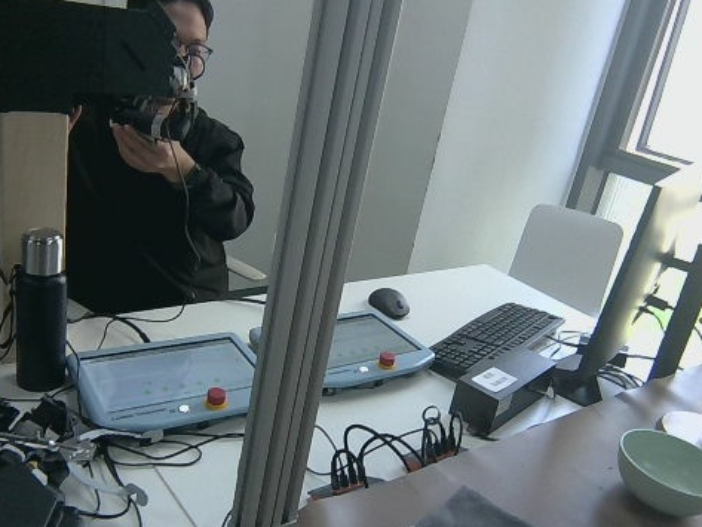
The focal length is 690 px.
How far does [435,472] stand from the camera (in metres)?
0.95

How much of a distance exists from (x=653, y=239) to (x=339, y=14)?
86.8 centimetres

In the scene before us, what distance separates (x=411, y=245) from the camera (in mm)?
2561

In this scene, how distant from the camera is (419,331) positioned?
1.48 m

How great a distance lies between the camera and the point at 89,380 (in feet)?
3.37

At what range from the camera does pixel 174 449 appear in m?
0.97

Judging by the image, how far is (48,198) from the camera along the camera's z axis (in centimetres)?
99.7

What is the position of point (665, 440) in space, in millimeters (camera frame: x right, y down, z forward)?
(458, 258, 1016)

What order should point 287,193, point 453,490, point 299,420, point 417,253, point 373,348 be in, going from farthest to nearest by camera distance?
point 417,253, point 373,348, point 453,490, point 299,420, point 287,193

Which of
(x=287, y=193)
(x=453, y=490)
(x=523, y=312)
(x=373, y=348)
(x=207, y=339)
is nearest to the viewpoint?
(x=287, y=193)

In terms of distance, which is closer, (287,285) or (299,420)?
(287,285)

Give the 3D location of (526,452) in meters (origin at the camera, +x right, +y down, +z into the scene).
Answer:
(0.271, 0.292, 1.069)

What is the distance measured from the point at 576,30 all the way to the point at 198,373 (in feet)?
7.69

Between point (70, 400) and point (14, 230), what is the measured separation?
0.27 m

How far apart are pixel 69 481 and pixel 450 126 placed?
1.97 metres

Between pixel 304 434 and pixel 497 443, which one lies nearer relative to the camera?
pixel 304 434

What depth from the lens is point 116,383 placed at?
1038 mm

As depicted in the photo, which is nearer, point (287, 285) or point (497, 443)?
point (287, 285)

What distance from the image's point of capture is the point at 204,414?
3.311 ft

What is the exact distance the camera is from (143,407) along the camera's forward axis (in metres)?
1.00

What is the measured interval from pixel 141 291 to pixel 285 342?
96.5 cm

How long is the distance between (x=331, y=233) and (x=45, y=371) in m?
0.65

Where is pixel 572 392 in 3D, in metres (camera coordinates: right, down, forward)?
(0.414, 0.243, 1.305)
